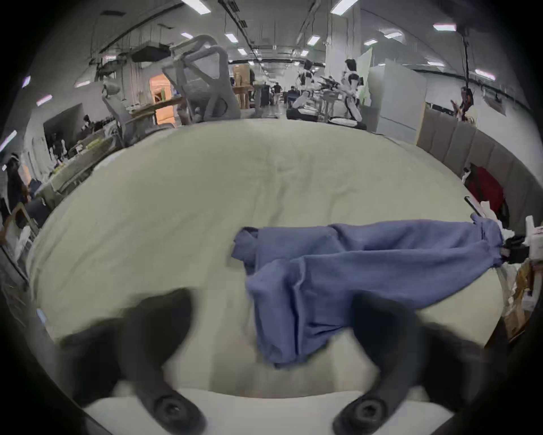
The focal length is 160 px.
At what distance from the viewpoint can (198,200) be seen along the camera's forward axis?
0.768 feet

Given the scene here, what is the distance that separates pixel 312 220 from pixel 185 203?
0.190 meters

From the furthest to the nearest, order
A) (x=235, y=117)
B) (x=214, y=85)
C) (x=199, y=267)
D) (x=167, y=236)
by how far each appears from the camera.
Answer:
1. (x=235, y=117)
2. (x=214, y=85)
3. (x=167, y=236)
4. (x=199, y=267)

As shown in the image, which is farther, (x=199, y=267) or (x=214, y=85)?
(x=214, y=85)

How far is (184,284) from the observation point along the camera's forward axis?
13.6 centimetres

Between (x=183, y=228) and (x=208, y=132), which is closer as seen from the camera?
(x=183, y=228)

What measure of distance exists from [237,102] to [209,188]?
923 millimetres

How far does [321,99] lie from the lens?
9.328 feet

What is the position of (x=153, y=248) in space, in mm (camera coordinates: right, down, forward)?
(-147, 38, 163)

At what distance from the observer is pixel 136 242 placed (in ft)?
0.546

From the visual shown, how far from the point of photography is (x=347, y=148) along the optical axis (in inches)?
18.40

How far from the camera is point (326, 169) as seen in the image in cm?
32.5

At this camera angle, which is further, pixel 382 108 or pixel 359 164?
pixel 382 108

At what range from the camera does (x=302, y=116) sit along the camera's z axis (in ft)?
9.863

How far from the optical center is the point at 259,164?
1.083 ft

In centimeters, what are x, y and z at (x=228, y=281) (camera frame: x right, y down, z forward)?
(-4.1, 6.1, 14.2)

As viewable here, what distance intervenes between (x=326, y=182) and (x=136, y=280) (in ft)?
1.062

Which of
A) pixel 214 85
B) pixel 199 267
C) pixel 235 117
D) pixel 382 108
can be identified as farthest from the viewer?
pixel 382 108

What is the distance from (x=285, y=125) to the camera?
0.720m

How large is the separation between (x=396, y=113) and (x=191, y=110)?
10.757 ft

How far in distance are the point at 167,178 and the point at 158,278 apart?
24.1cm

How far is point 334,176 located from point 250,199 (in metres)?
0.183

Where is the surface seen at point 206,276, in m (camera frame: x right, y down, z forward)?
(-0.065, 0.058, 0.144)
